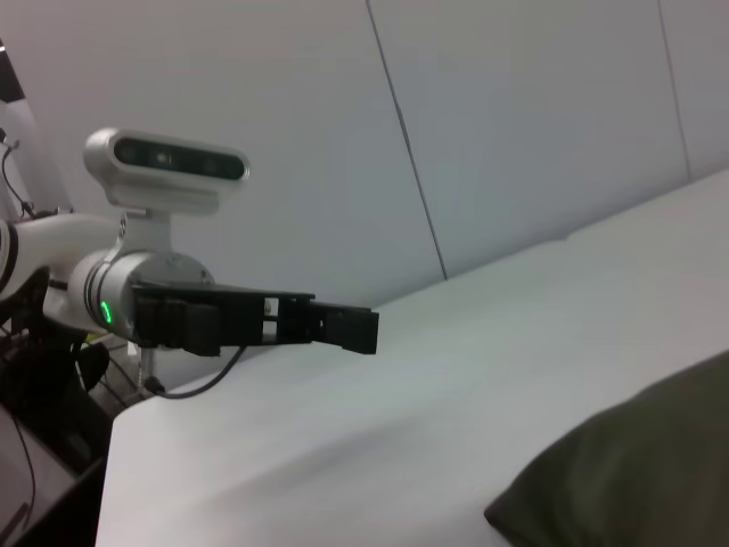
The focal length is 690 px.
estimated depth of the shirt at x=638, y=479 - 16.0 inches
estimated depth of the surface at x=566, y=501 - 16.0 inches
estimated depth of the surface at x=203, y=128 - 32.3 inches
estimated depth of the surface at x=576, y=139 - 37.2 inches
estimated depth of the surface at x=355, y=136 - 34.1 inches
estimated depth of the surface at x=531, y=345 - 25.1 inches
